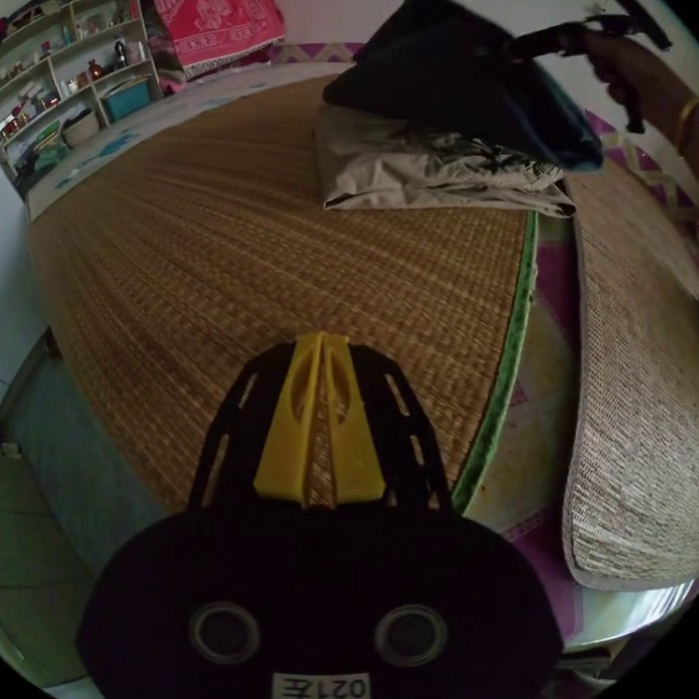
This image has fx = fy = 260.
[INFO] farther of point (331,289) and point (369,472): point (331,289)
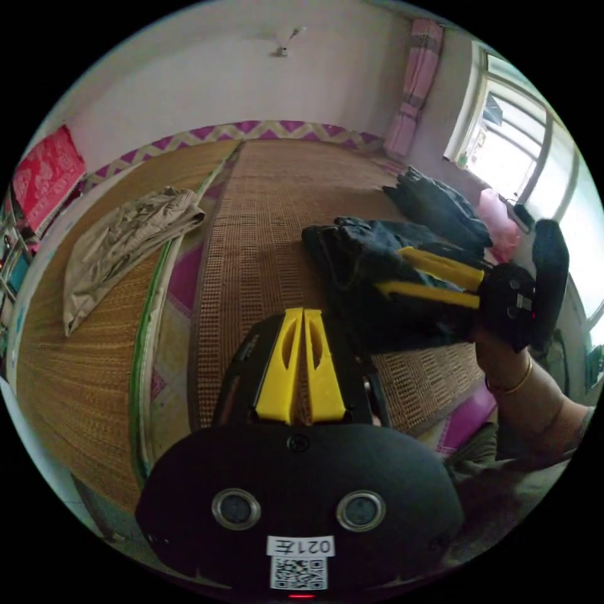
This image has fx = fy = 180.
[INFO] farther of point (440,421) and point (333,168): point (333,168)
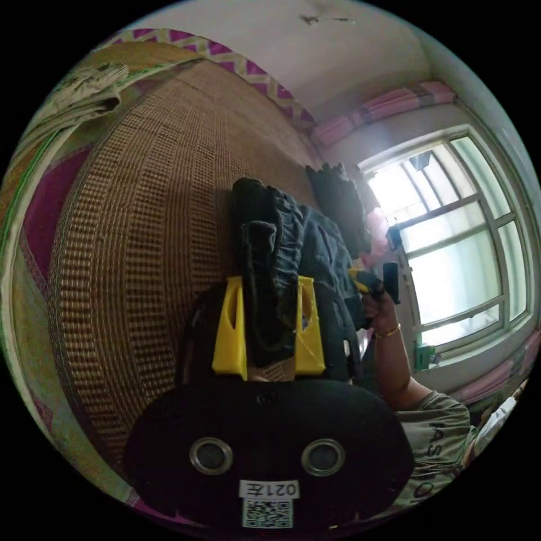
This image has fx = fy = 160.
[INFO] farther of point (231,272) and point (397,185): point (397,185)
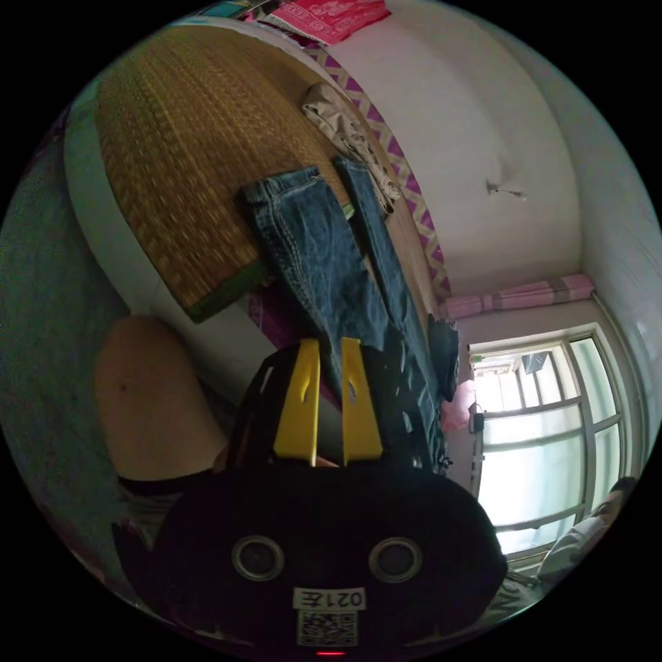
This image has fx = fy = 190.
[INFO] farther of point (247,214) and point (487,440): point (487,440)
